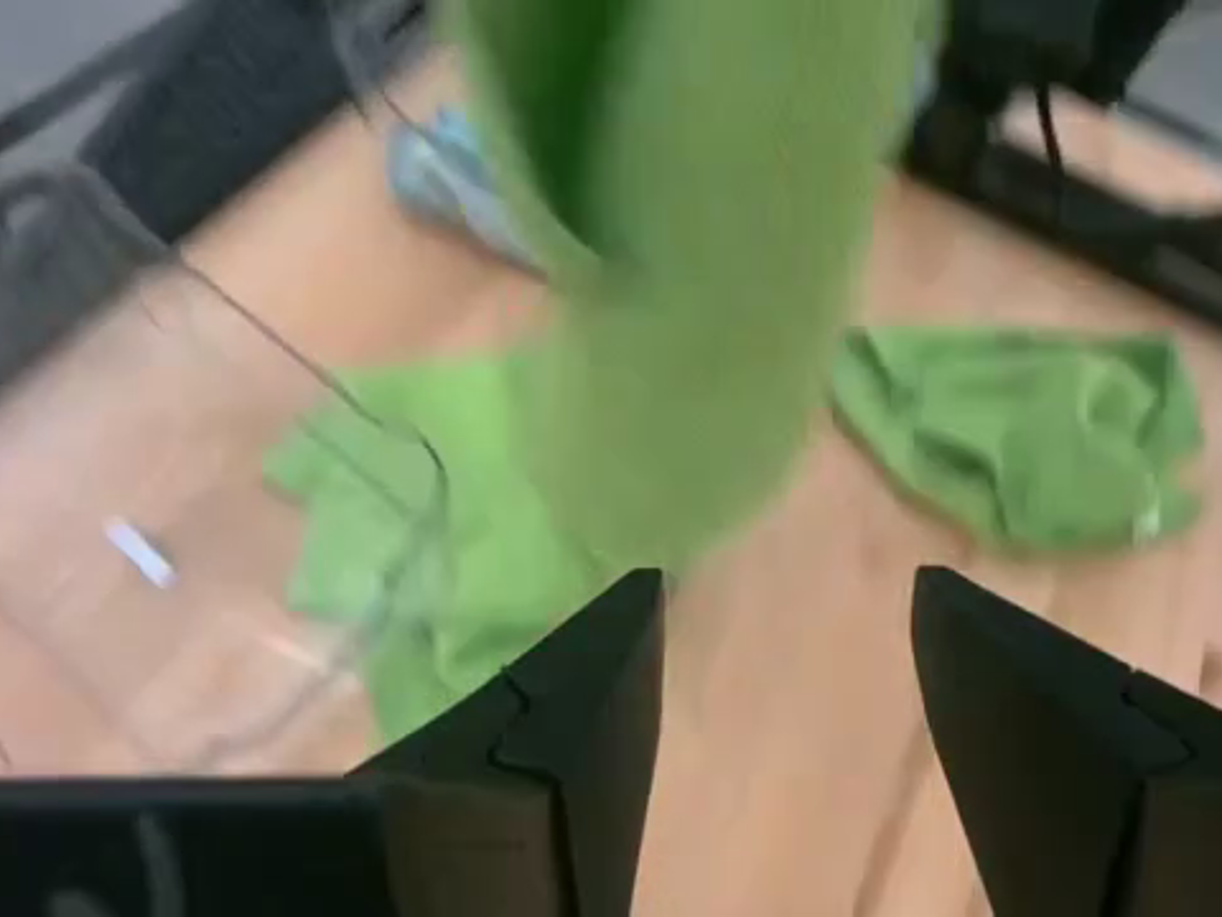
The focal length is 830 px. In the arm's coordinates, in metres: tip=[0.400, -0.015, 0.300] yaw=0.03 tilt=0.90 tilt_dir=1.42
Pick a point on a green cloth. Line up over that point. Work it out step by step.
Green cloth: at (1029, 429)
Going straight down, the gripper lands at: (592, 844)
Error right in the image ≈ 0.227 m
Error up in the image ≈ 0.214 m
Image right, in the arm's axes = (cos(yaw), sin(yaw)) = (cos(0.03), sin(0.03)) = (1.000, 0.030)
Image up, in the arm's axes = (-sin(yaw), cos(yaw)) = (-0.030, 1.000)
Move = error right * image right + error up * image up = 0.227 * (1.000, 0.030) + 0.214 * (-0.030, 1.000) = (0.221, 0.221) m
Goal = tip + move = (0.400, -0.015) + (0.221, 0.221) = (0.621, 0.206) m
Length of the move = sqrt(0.221^2 + 0.221^2) = 0.313 m
Lined up to begin with (within 0.02 m)? 0.313 >= 0.02, so no
